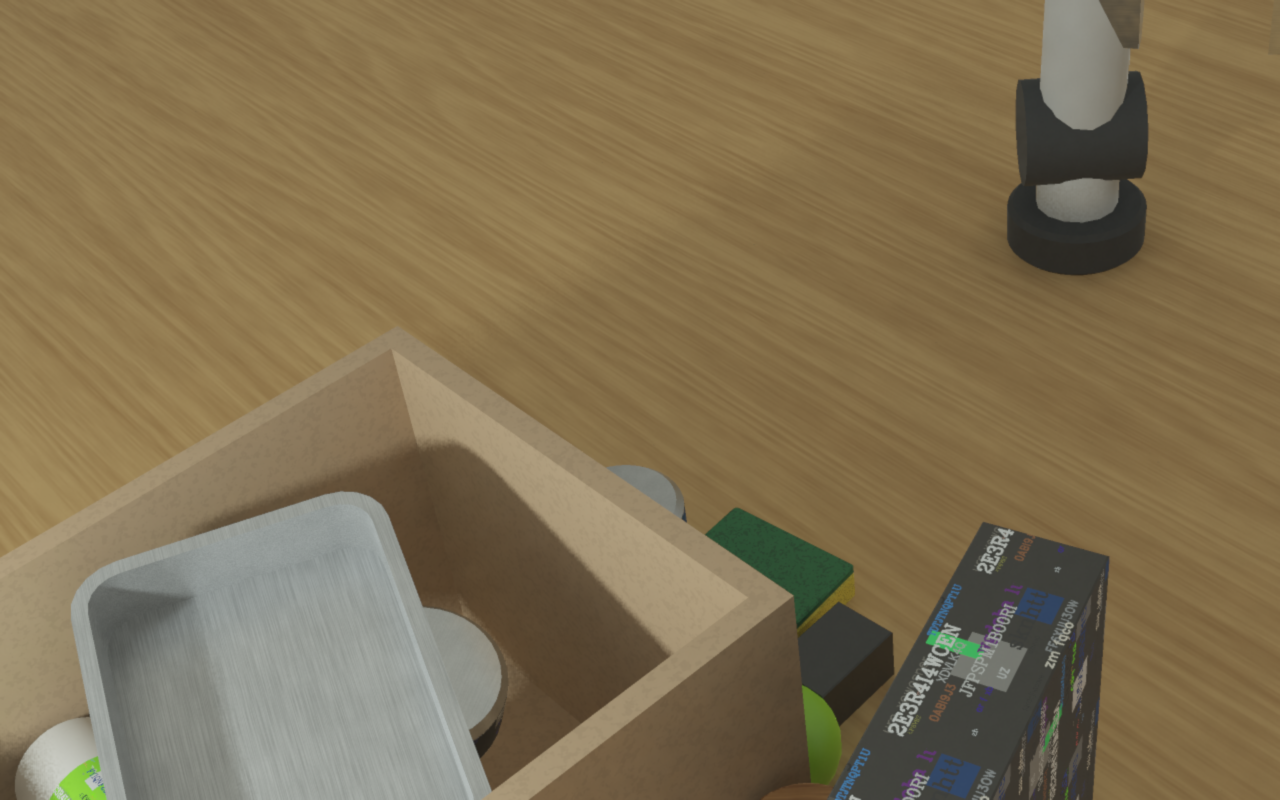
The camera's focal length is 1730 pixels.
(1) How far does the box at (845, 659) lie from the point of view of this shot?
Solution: 958 mm
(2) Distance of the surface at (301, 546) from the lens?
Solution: 856 mm
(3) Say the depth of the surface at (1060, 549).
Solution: 731 mm
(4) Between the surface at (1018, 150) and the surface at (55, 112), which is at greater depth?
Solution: The surface at (55, 112)
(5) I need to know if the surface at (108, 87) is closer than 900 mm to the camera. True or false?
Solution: False
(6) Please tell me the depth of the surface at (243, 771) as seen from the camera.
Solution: 784 mm
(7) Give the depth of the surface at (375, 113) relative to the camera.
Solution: 1573 mm
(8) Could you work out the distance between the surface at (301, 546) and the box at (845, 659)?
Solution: 307 mm
